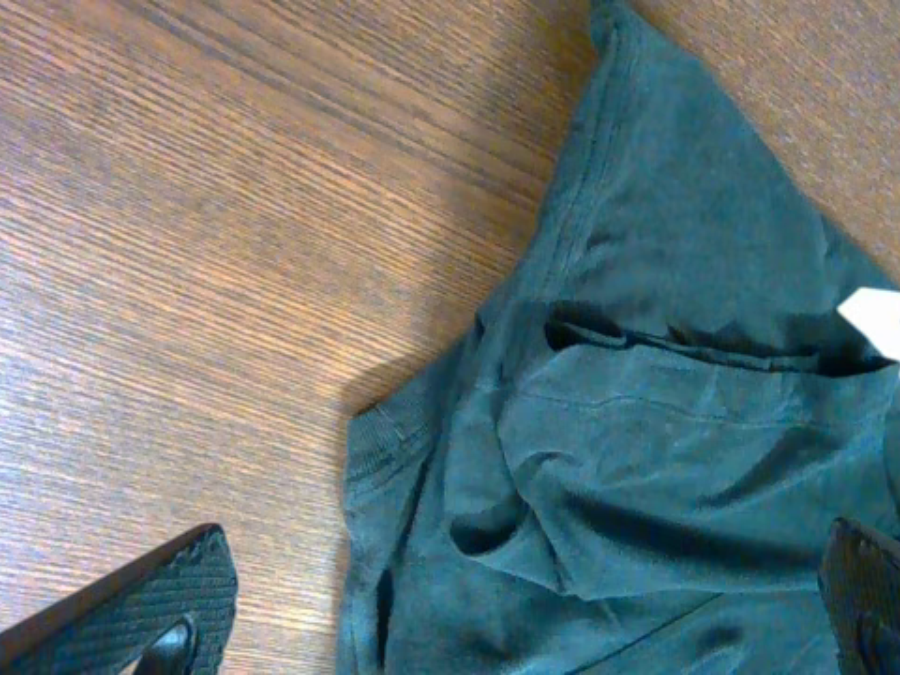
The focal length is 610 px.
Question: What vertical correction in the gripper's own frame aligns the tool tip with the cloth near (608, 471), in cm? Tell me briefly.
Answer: It's 7.9 cm down.

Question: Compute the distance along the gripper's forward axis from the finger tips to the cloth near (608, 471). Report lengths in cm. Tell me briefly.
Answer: Approximately 12.0 cm.

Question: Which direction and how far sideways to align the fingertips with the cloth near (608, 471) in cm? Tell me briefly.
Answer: 3.0 cm right.

